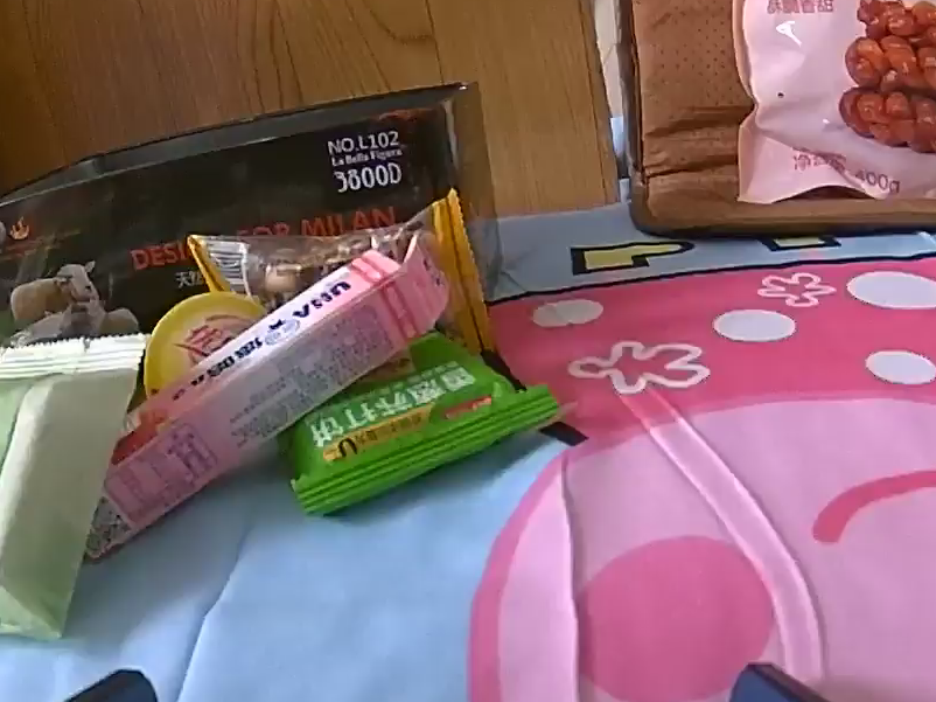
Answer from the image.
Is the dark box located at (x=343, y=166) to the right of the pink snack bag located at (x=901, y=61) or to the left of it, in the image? left
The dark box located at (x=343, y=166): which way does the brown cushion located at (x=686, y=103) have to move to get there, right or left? left
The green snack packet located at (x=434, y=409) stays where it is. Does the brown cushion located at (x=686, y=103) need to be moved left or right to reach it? left
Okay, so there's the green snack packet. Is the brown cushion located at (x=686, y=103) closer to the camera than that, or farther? farther
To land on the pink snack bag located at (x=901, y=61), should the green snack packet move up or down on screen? up
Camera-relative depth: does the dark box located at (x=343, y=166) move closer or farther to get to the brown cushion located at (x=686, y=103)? farther
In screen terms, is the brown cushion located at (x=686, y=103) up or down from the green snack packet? up
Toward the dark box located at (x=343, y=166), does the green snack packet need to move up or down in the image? up
